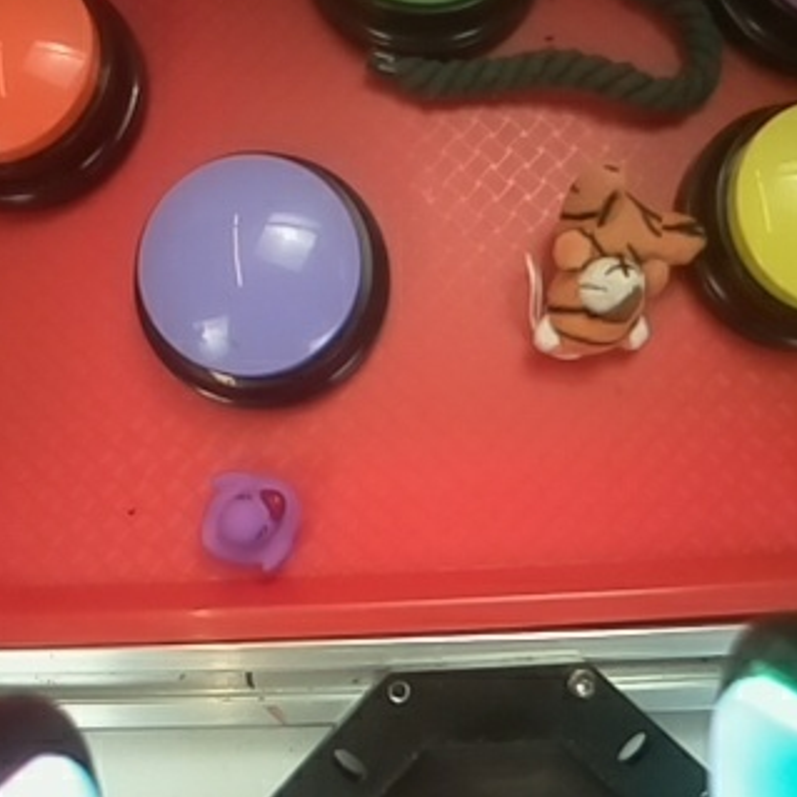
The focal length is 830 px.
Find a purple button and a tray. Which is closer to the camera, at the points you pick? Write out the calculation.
Purple button: at (261, 271), depth: about 25.4 cm
Tray: at (41, 588), depth: about 27.9 cm
Depths: 25.4 < 27.9
Closer to the camera: purple button
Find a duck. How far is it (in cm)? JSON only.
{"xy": [256, 523], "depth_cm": 26.4}
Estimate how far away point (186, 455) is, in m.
0.285
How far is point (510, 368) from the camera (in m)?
0.288
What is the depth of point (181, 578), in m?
0.283
